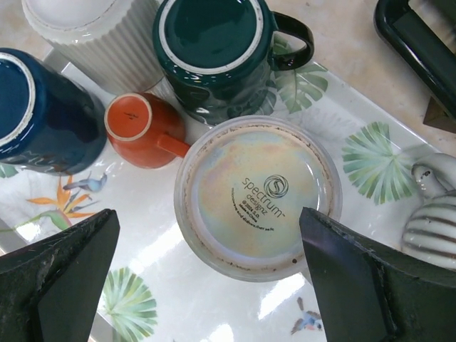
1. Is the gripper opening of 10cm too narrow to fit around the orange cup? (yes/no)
no
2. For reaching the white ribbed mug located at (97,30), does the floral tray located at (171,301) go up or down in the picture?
up
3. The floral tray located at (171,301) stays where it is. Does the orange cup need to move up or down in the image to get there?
down
